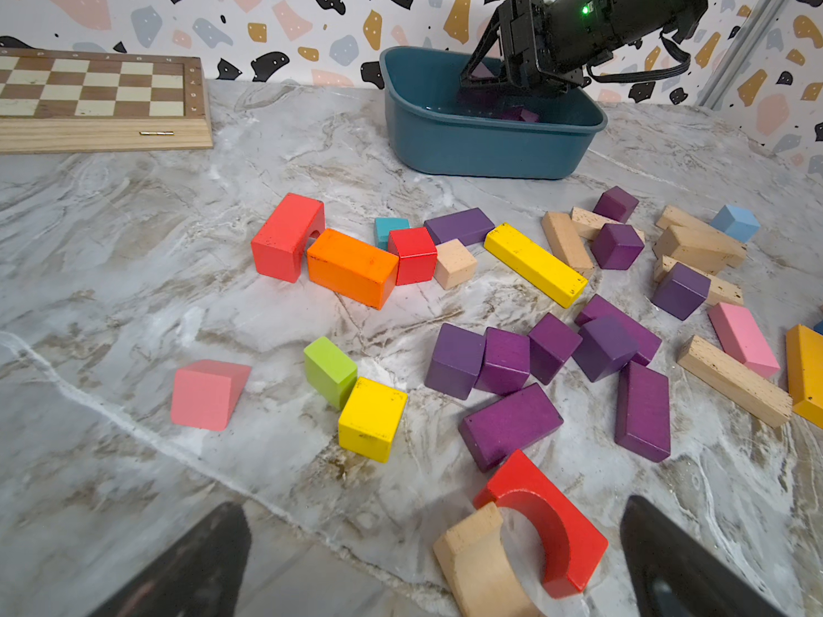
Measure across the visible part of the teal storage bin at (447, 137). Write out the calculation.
Real size: about 22.1 cm
Opposite edges: (385, 106), (604, 128)
Size in pixels = sqrt((604 - 385)^2 + (128 - 106)^2) = 220 px
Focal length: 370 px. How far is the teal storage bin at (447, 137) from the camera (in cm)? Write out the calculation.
Distance = focal length * real size / size in pixels = 370 * 22.1 / 220 = 37.2 cm
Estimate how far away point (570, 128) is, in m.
0.371
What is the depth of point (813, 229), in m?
0.484
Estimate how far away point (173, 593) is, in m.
0.067
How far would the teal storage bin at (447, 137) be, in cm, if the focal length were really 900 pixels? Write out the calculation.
Distance = focal length * real size / size in pixels = 900 * 22.1 / 220 = 90.4 cm
